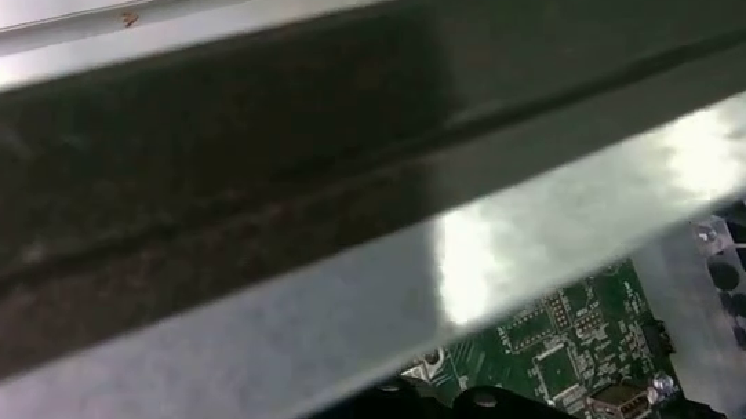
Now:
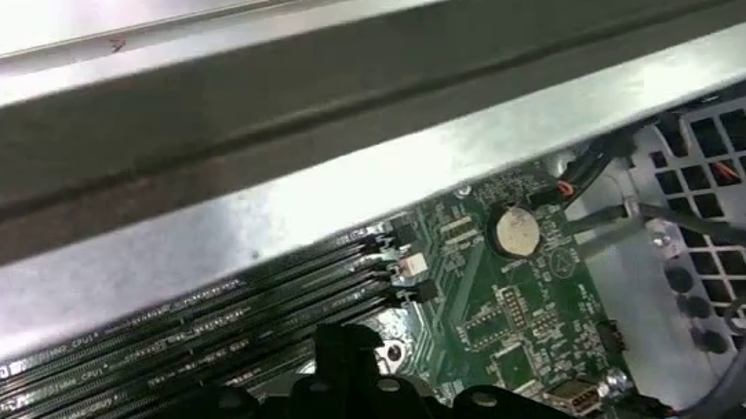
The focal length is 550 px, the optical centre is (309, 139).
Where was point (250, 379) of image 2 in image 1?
hidden
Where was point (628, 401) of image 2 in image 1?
[674, 407]
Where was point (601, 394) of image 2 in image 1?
[651, 401]
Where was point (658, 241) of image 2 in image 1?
[703, 236]
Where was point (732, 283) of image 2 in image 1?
out of view
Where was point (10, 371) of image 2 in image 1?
hidden
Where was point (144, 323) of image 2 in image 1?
hidden
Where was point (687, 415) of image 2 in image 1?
out of view
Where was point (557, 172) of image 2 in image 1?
hidden
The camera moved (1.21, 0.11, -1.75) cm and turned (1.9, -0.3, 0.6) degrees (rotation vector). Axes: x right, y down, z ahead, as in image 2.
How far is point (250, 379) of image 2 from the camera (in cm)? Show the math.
Same point in image 1: hidden, so can't triangulate
Estimated depth ~ 18.1 cm
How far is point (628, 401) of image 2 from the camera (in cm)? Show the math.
Same point in image 1: (674, 407)
Lens distortion: small
With the camera's turn undone = (674, 407) rotated by (-1.9, 0.3, -0.6) degrees = (687, 427)
Shift in x = 687 - 628 = 59 px
Pixels from centre = 687 - 309 = 378 px
Depth = (focal length * move right - pixels from centre * move ahead) / shift = (550 * 1.21 - 378 * (-1.75)) / 59 = (665.5 - (-661.5)) / 59 = 1327 / 59 = 22.5 cm
